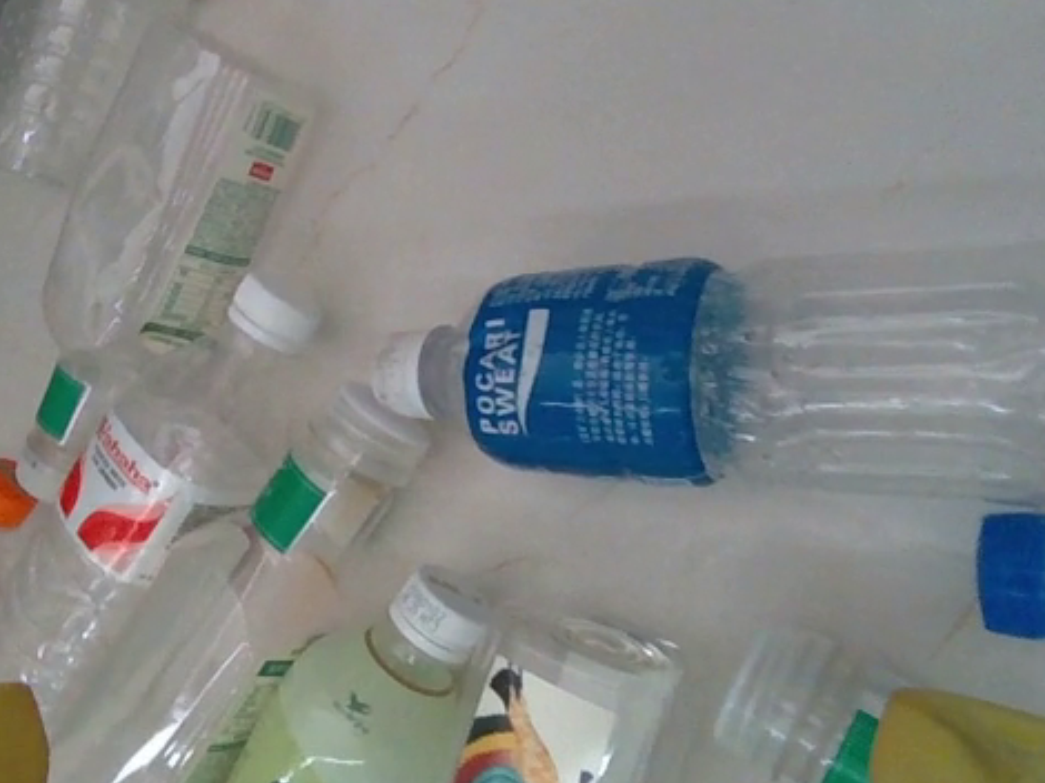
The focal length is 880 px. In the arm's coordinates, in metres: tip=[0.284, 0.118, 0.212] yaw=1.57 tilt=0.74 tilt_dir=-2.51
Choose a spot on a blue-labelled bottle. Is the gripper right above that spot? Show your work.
Blue-labelled bottle: at (957, 372)
Spot straight below the gripper: (760, 588)
Offset right in the picture ≈ 0.055 m
Offset up in the picture ≈ 0.061 m
Picture right, in the arm's axes = (cos(yaw), sin(yaw)) = (cos(1.57), sin(1.57)) = (0.001, 1.000)
Picture up, in the arm's axes = (-sin(yaw), cos(yaw)) = (-1.000, 0.001)
Move = offset right × picture right + offset up × picture up = 0.055 × (0.001, 1.000) + 0.061 × (-1.000, 0.001) = (-0.061, 0.055) m
Target = tip + move = (0.284, 0.118) + (-0.061, 0.055) = (0.223, 0.173) m
Distance to move = √((-0.061)² + 0.055²) = 0.082 m
Lined up (within 0.02 m)? 0.082 ≥ 0.02, so no
